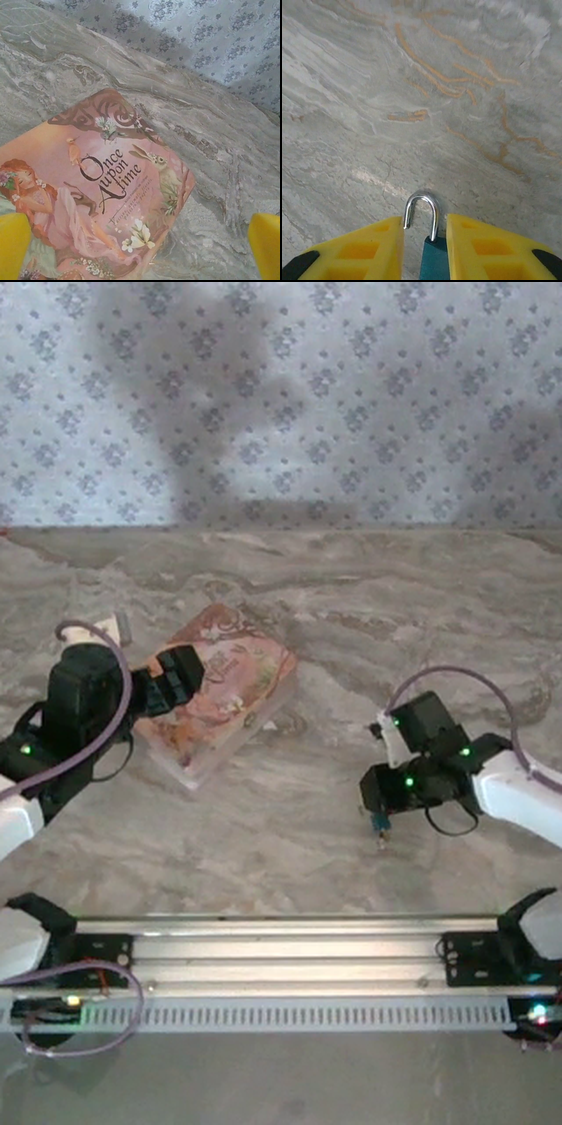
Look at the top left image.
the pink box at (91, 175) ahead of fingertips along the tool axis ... 13.0 centimeters
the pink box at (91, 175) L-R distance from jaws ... 4.8 centimeters left
